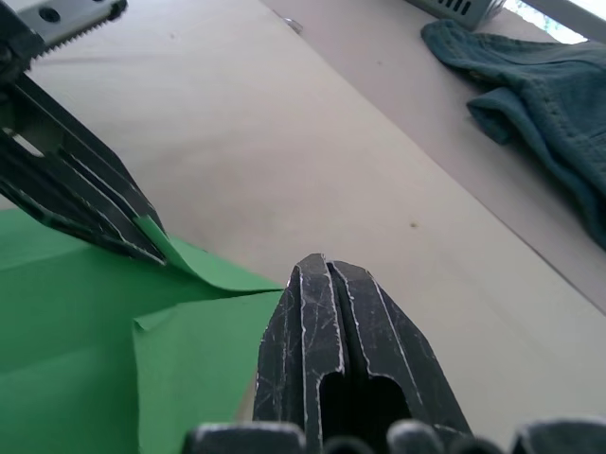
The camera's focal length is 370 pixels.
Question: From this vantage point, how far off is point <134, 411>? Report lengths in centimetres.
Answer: about 12 centimeters

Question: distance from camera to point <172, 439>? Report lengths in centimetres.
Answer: about 11 centimeters

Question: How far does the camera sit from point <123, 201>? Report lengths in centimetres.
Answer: about 13 centimeters

